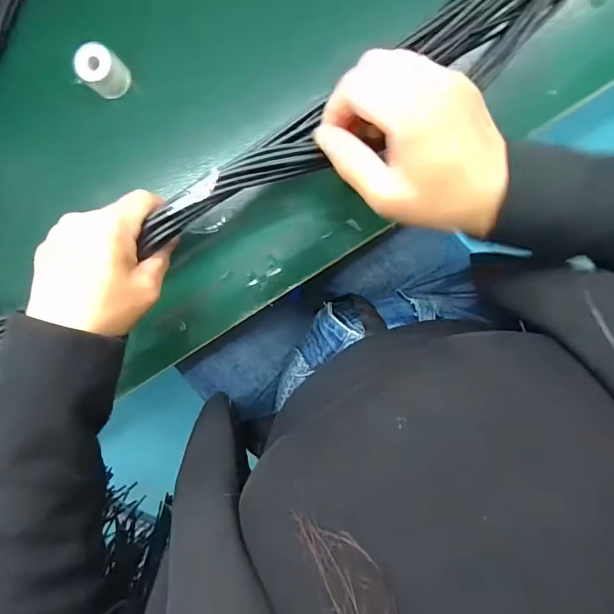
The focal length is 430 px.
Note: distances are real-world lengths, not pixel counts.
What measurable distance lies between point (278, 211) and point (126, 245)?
15.3 centimetres

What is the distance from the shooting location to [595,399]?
192 mm

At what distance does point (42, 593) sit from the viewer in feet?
0.80

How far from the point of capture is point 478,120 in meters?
0.24

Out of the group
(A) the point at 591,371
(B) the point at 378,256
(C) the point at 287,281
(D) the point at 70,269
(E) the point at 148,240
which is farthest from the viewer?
(B) the point at 378,256

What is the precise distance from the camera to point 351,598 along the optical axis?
17.5 cm

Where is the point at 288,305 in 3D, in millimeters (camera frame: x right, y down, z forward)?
(-27, -3, 517)

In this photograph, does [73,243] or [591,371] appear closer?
[591,371]

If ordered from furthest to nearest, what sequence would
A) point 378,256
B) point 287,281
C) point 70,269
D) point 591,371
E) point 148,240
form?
point 378,256, point 287,281, point 148,240, point 70,269, point 591,371

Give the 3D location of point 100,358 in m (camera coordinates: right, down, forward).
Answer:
(-0.123, 0.030, 0.240)

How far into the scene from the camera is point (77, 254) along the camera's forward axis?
0.781 feet

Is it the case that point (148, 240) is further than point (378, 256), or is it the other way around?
point (378, 256)

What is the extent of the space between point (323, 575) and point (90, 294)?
17.8 centimetres

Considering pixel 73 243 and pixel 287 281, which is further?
pixel 287 281

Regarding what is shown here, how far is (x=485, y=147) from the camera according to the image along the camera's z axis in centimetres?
23.4

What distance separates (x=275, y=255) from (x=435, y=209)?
0.533ft

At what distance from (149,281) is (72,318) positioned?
0.05 metres

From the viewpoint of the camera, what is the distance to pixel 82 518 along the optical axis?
252 mm

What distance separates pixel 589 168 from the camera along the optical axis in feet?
0.83

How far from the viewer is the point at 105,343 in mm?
242

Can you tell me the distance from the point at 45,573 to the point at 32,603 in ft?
0.06

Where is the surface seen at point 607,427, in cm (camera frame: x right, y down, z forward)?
(11.0, 4.4, 18.3)

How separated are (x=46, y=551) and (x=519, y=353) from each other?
28.4cm
